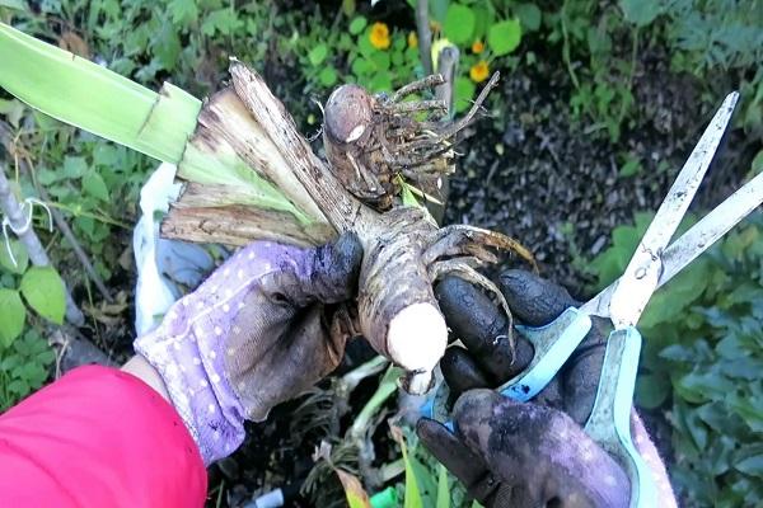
Tell me the distance from the camera to the metal blade at column 665, row 224. (in meters)

That's 0.637m.

The purple patterned glove at column 254, row 335: more than 0.3m from the lens or not?

yes

So how far away from us is the white cut surface in this picture in meters?

About 0.632m from the camera.

The point at column 85, row 210 — depth in meters?

That's 0.941m.

The point at column 185, row 116 vs the point at column 502, row 211, which is nearer the lens?

Going with the point at column 185, row 116.

What's the distance from my viewpoint to the point at column 280, row 0 in meters?

Depth: 1.059m.

